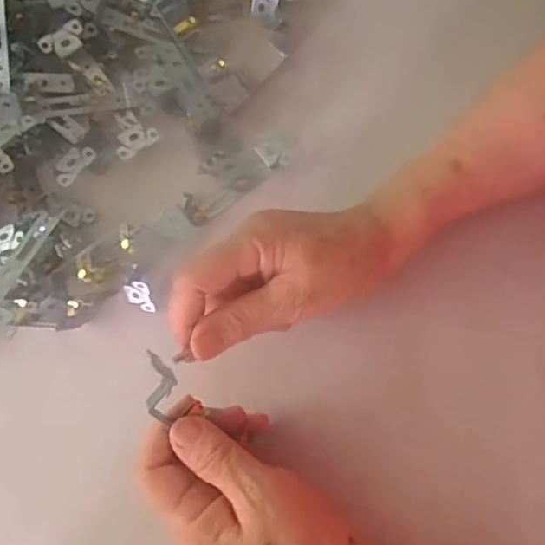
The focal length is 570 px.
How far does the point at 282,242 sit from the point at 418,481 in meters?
0.187

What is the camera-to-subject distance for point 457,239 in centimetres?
39.4

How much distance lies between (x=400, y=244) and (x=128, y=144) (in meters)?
0.222

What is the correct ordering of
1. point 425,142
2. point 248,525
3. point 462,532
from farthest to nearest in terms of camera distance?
point 425,142 → point 462,532 → point 248,525

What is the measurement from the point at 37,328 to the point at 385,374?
244 millimetres

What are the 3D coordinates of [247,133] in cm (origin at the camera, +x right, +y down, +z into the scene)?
(-1.7, -10.8, 44.6)

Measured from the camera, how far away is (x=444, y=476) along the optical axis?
1.250 ft

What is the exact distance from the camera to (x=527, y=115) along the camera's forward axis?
33.4 cm

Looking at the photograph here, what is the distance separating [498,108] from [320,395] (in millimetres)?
223

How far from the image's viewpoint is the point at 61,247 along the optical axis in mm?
442

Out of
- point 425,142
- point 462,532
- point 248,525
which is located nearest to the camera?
point 248,525

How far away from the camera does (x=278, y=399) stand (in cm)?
39.1

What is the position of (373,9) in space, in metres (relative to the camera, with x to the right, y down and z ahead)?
(0.084, -0.219, 0.452)

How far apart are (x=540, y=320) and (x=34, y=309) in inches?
14.09

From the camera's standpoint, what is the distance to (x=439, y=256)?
0.398 metres

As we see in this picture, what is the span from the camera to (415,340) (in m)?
0.398

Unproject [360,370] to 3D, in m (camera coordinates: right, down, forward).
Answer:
(0.062, 0.067, 0.397)

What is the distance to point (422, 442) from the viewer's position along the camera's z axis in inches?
15.31

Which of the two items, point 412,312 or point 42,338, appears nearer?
point 412,312

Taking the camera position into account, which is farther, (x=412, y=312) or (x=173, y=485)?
(x=412, y=312)

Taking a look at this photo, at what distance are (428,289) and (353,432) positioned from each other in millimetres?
109

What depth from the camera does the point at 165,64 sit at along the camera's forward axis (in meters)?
0.436

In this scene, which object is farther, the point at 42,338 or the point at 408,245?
the point at 42,338
